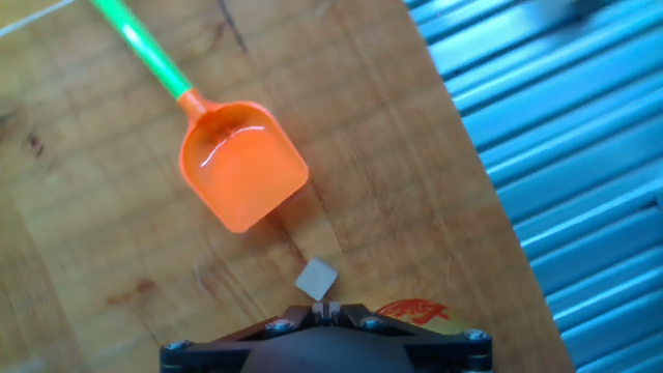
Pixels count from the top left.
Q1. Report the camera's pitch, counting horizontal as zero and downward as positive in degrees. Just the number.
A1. 89

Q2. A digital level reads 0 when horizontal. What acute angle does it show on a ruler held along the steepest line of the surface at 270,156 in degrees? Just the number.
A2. 26

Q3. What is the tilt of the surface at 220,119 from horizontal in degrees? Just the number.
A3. 51

